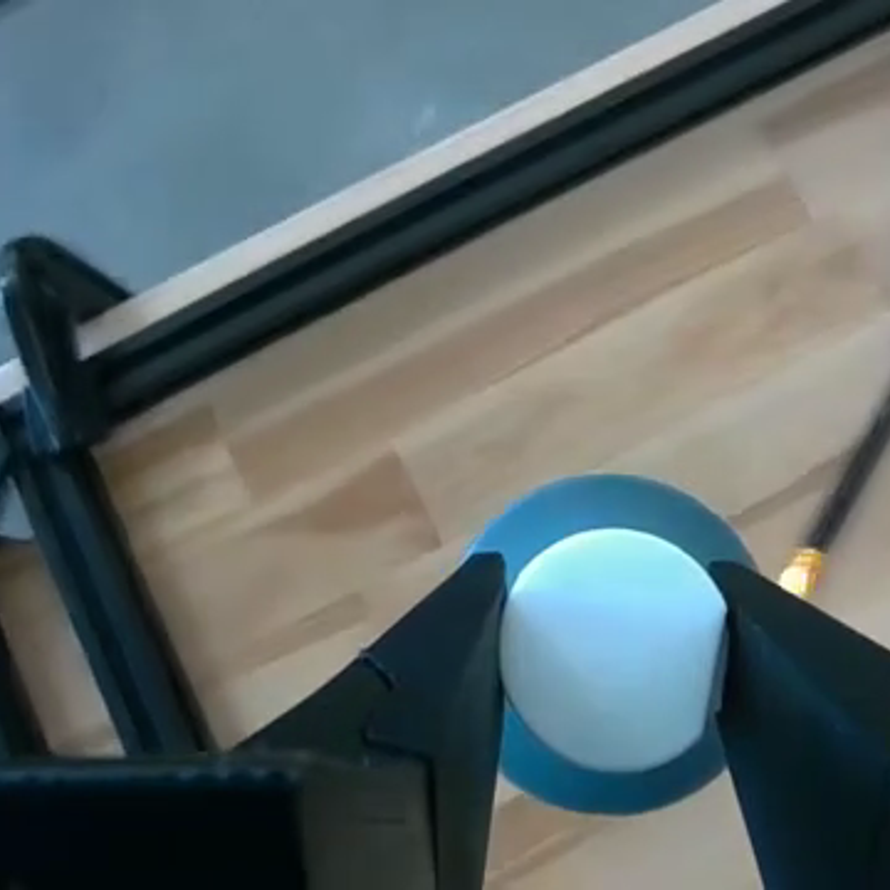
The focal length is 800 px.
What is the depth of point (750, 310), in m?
0.291
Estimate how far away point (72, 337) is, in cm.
27.8
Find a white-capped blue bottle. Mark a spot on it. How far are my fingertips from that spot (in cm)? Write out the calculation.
Where the fingertips would meet: at (605, 592), depth ~ 11.0 cm
White-capped blue bottle: at (597, 648), depth ~ 9.3 cm
Ahead = object depth - fingertip depth = 9.3 - 11.0 = -1.7 cm
Right of the fingertips ~ -0.2 cm
Down from the fingertips ~ 0.4 cm
Straight-line distance = sqrt(ahead**2 + right**2 + down**2) = sqrt((-1.7)**2 + (-0.2)**2 + 0.4**2) = 1.8 cm
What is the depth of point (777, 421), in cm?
28.5
